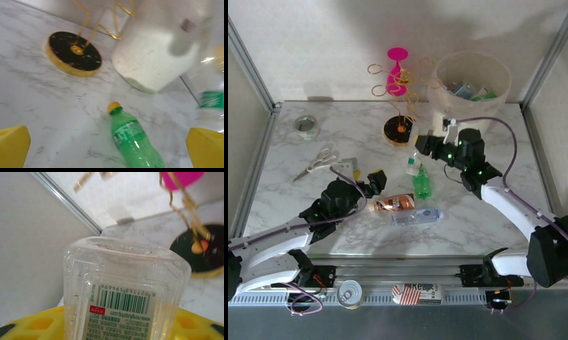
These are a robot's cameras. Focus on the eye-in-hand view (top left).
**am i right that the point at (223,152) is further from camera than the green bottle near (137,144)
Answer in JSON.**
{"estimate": false}

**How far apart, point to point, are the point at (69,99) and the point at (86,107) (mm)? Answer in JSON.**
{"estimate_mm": 41}

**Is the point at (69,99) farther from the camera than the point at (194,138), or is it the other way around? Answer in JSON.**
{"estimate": "point at (69,99)"}

